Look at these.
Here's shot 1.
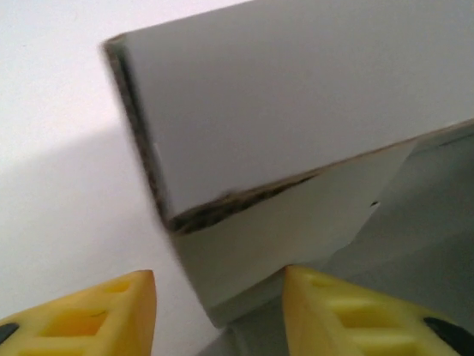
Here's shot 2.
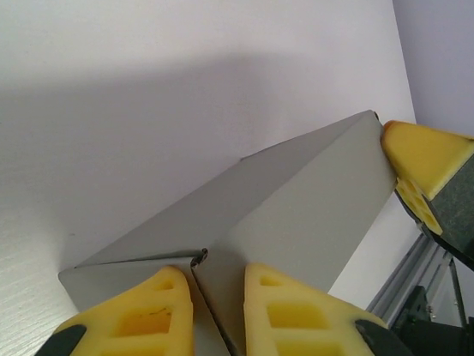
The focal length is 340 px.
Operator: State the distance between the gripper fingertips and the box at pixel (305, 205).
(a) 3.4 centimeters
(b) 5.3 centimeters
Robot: b
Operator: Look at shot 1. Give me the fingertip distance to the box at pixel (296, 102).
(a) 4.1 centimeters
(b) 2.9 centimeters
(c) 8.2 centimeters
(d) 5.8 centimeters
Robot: d
